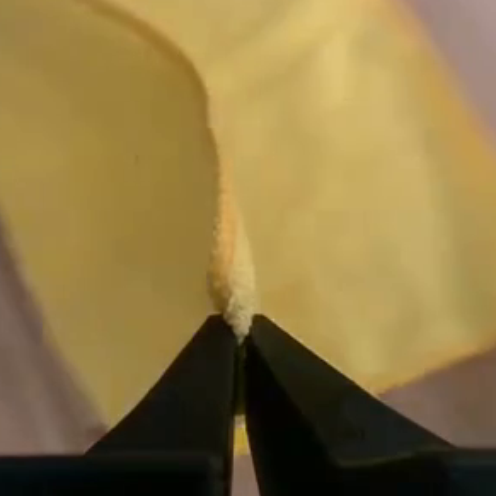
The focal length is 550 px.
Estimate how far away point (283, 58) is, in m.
0.23
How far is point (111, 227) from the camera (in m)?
0.23
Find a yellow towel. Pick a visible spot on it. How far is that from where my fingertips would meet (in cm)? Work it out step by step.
Where the fingertips would meet: at (241, 340), depth: about 10.9 cm
Yellow towel: at (162, 58), depth: about 24.1 cm
Ahead = object depth - fingertip depth = 24.1 - 10.9 = 13.2 cm
Right of the fingertips: about -2.2 cm
Down from the fingertips: about -10.1 cm
Straight-line distance = sqrt(ahead^2 + right^2 + down^2) = sqrt(13.2^2 + (-2.2)^2 + (-10.1)^2) = 16.8 cm
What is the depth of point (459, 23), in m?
0.22
